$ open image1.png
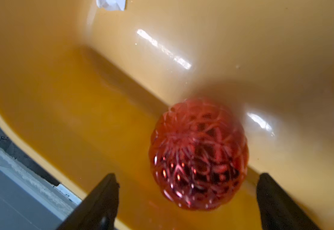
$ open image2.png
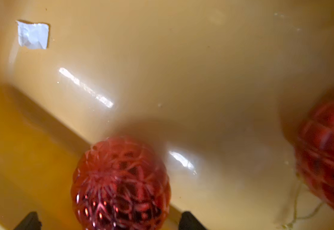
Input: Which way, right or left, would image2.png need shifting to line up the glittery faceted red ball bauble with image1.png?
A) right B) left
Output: A) right
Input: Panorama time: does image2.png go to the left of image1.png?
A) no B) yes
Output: A) no
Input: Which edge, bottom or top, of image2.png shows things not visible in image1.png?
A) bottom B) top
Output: B) top
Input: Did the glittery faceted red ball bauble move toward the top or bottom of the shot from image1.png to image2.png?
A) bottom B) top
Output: A) bottom
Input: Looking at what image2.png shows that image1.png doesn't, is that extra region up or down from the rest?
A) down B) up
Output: B) up
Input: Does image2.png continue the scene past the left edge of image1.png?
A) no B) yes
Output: A) no
